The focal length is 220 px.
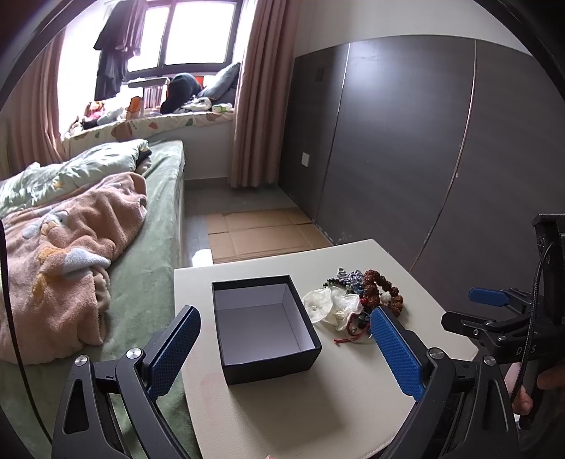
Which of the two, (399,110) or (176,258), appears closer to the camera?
(176,258)

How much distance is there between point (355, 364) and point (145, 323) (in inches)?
11.34

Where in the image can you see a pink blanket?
[64, 246]

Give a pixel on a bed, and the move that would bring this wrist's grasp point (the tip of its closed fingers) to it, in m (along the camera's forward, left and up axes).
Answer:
[141, 254], offset (0.222, 0.273, 0.019)

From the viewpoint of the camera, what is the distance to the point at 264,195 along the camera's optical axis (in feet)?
5.59

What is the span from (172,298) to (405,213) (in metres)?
0.81

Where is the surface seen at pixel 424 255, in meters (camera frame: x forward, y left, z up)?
(0.685, -0.519, -0.035)

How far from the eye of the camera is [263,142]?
151.7cm

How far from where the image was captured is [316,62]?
41.10 inches

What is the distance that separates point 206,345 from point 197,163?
161.7cm

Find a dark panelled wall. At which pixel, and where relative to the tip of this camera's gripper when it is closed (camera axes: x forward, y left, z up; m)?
(406, 158), offset (0.561, -0.470, 0.369)

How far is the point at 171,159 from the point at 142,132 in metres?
0.70

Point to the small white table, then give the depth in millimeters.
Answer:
[318, 406], 193 millimeters

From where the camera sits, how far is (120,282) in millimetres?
285

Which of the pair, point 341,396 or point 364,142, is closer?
point 341,396

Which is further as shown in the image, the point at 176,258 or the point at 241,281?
the point at 176,258

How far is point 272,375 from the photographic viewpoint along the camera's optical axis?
8.34 inches

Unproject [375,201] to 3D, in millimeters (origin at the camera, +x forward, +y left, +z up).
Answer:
(893, -405, 198)

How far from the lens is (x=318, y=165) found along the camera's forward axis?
4.161 ft

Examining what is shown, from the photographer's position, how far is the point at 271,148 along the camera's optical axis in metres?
1.58

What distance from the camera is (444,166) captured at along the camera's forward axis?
1.793 feet

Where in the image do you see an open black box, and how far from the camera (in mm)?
(263, 323), 281 mm
